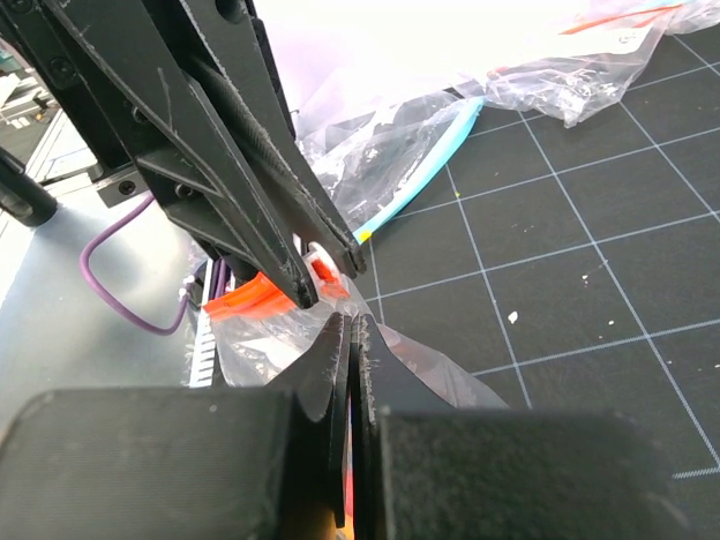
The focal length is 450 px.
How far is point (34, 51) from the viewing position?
127 millimetres

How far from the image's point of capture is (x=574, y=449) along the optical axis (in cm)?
3.2

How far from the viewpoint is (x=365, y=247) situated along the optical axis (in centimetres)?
51.5

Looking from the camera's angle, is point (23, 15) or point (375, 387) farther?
point (23, 15)

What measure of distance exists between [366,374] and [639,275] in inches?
15.73

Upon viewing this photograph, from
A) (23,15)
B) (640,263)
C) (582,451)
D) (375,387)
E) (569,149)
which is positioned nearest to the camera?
(582,451)

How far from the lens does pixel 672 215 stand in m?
0.426

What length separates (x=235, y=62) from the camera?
12.4 centimetres

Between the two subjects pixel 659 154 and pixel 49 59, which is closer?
pixel 49 59

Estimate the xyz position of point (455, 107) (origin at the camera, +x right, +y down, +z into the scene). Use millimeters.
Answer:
(116, -198, 549)

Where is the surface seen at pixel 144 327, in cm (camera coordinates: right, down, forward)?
(-19.6, 5.2, 40.9)

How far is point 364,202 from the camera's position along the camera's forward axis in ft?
1.701

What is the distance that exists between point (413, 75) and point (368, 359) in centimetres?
66.1

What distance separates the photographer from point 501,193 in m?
0.502

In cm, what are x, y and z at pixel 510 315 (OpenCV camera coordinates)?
(13.8, 4.2, 41.5)

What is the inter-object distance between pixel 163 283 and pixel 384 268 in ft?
0.960

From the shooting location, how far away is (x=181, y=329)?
1.709ft

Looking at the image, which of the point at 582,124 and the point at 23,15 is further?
the point at 582,124

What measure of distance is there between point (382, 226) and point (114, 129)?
39.7 cm

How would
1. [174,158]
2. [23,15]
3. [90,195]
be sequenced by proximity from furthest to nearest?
[90,195]
[174,158]
[23,15]

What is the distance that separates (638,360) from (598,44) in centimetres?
41.3

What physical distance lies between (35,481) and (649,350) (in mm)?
422

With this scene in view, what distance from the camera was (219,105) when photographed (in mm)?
129
